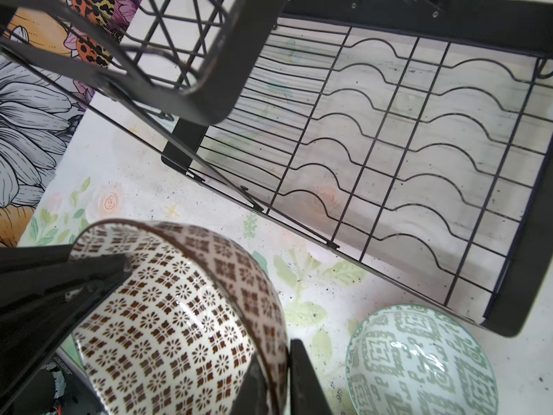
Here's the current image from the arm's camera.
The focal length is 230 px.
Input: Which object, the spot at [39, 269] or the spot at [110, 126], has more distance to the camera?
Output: The spot at [110, 126]
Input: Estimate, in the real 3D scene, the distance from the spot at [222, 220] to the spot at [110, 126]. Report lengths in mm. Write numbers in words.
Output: Three hundred twenty-six millimetres
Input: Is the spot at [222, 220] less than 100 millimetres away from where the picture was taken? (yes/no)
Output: No
